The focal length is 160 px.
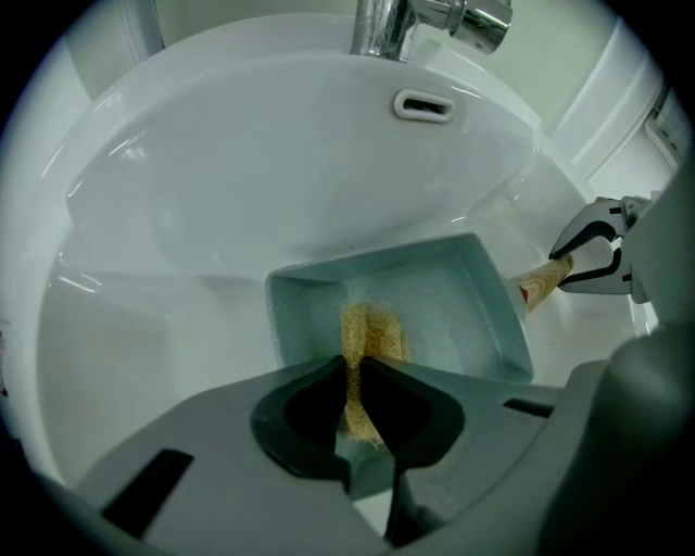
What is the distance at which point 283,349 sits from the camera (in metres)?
0.086

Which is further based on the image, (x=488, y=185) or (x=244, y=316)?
(x=488, y=185)

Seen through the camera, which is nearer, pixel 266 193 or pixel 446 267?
pixel 266 193

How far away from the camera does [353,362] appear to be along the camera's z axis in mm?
97

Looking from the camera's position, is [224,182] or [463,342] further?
[463,342]

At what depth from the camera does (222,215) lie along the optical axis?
0.078 meters

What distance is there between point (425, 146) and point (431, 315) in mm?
139

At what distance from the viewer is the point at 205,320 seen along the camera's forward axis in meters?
0.107

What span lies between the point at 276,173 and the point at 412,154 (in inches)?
3.69

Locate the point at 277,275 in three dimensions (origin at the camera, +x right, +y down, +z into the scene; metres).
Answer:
(-0.049, -0.001, 0.105)

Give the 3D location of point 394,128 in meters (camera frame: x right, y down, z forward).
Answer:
(0.028, -0.092, 0.079)

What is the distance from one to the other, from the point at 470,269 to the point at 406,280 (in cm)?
7.5

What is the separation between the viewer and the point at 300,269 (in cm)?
11.0

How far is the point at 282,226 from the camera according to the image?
0.105 metres

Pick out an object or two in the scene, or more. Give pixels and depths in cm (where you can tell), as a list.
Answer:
- pan (462,316): 14.0 cm
- tap (378,26)

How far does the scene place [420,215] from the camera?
15.7 centimetres

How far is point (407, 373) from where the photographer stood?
7.0 centimetres

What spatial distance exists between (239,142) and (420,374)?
0.140m
